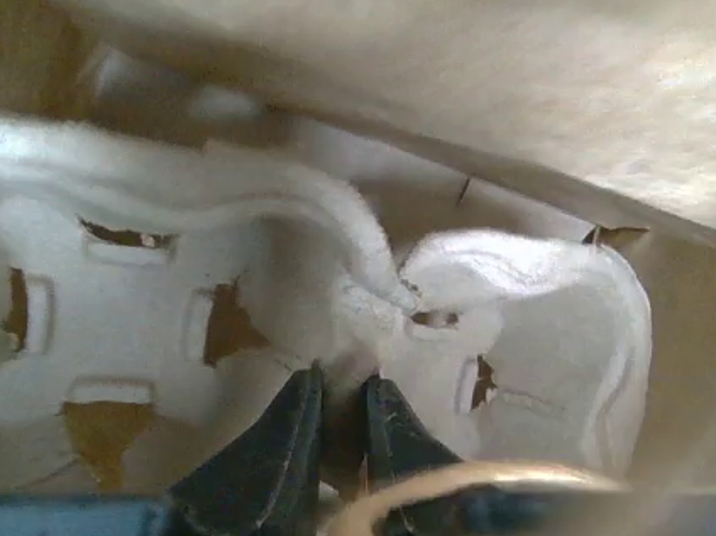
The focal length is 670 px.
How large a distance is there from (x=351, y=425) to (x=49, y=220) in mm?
78

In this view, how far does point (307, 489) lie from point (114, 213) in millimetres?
75

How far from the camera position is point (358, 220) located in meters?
0.134

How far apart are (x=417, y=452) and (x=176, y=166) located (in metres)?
0.076

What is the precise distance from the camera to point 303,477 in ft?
0.301

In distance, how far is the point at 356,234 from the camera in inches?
5.29

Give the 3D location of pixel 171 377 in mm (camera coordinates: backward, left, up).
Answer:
(-163, 46, -27)

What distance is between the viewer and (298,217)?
0.137 metres

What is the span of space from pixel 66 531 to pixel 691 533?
3.1 centimetres

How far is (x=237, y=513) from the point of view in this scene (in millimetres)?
71

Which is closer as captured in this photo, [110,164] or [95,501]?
[95,501]

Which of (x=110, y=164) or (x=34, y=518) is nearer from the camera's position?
(x=34, y=518)

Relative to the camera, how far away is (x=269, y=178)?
0.441 feet

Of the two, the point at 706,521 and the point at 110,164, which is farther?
the point at 110,164

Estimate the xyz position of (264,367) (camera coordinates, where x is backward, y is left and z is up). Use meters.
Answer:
(-0.164, 0.023, -0.025)

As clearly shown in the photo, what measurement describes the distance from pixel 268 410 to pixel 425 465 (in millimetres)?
36

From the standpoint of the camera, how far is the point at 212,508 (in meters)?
0.073

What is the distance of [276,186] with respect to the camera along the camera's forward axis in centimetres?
13.5

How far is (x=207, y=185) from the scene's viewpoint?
13.6cm

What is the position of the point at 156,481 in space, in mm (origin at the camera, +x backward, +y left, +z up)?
(-161, 50, -53)

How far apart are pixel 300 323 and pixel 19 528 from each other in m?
0.119
